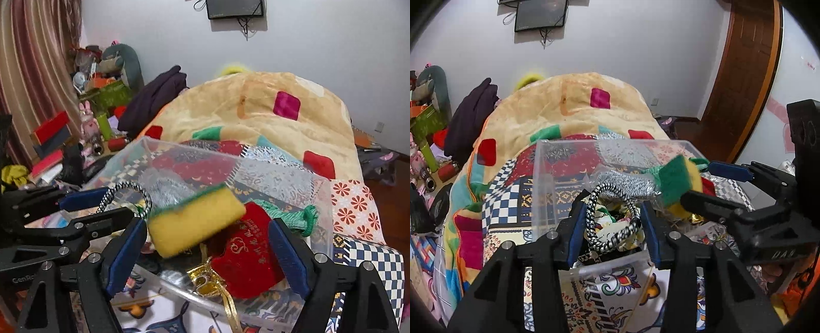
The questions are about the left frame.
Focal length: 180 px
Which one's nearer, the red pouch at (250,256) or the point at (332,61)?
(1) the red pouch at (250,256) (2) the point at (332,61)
(1) the red pouch at (250,256)
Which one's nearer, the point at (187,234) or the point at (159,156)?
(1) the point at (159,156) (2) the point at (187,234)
(2) the point at (187,234)
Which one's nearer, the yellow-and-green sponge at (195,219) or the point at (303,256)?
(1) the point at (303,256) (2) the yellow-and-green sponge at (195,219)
(1) the point at (303,256)
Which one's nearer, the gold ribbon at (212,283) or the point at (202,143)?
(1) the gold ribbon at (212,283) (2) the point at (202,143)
(1) the gold ribbon at (212,283)
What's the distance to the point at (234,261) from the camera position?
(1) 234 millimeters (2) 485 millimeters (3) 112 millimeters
(3) 112 millimeters
